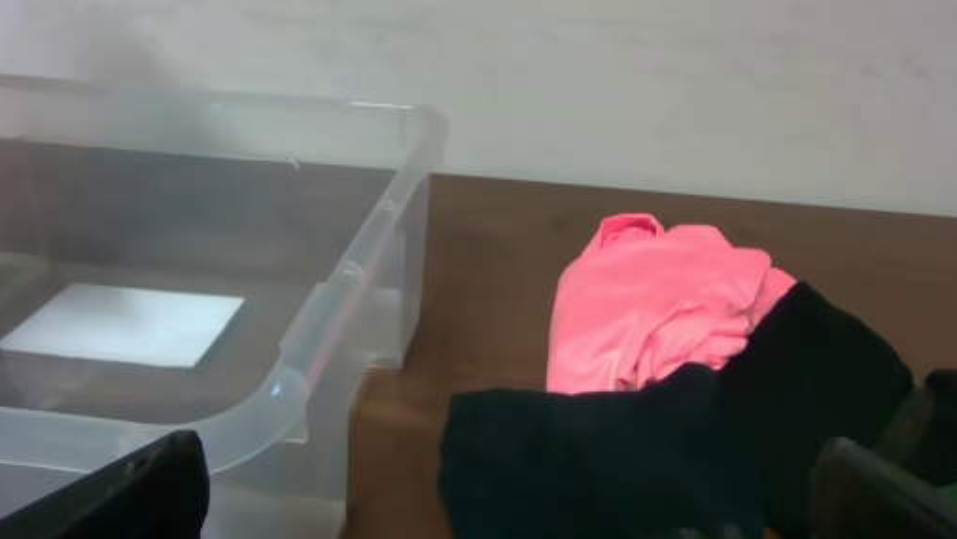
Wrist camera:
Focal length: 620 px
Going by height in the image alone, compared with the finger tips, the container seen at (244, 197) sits higher.
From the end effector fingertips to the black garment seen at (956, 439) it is 262 mm.
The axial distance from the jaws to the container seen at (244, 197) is 305 mm.
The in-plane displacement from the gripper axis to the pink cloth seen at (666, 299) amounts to 89 mm right and 94 mm down.
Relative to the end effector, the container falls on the left.
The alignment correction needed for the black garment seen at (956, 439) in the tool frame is 194 mm right and 109 mm down.
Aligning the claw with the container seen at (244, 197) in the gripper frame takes 172 mm left and 57 mm down.
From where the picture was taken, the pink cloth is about 348 mm away.
